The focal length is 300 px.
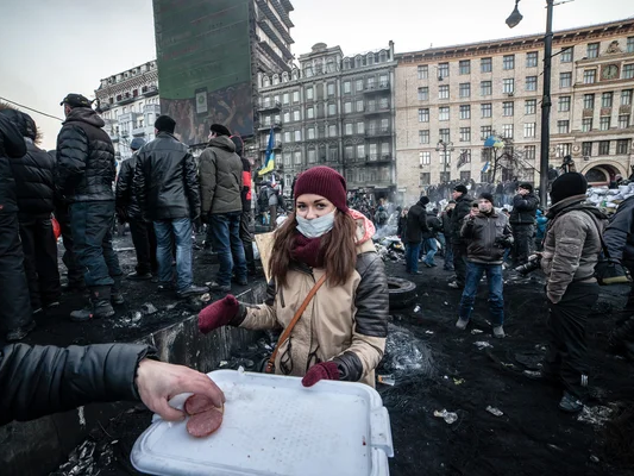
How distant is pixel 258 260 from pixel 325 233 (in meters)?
4.65

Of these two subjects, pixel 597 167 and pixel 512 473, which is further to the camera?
pixel 597 167

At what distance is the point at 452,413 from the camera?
3.10 meters

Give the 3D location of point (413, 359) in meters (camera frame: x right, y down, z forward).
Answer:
(1.32, 1.68, 4.19)

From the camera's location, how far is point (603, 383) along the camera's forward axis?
3.50 meters

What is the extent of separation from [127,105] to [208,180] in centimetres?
6090

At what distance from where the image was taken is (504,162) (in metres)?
37.2

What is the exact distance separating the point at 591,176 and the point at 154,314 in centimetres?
5319

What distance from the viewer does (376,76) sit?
41.6 m

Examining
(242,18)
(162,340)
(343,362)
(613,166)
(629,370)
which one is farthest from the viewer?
(613,166)

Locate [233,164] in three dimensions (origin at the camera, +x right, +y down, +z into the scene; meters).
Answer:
(-1.25, -1.09, 4.48)

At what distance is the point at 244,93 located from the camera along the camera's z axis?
1374 cm

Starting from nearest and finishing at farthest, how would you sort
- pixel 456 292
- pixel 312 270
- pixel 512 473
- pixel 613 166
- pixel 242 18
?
pixel 312 270, pixel 512 473, pixel 456 292, pixel 242 18, pixel 613 166

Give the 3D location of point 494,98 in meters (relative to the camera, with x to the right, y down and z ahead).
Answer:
(23.18, -18.31, 40.26)

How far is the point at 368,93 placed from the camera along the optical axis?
41956 millimetres

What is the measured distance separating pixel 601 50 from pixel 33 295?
56320mm

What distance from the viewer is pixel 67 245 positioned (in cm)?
462

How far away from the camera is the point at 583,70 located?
126ft

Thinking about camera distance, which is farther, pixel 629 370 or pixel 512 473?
pixel 629 370

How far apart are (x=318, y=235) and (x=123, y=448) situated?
2380mm

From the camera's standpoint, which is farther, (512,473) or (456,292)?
(456,292)

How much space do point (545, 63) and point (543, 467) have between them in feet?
32.5

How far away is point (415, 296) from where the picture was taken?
641cm
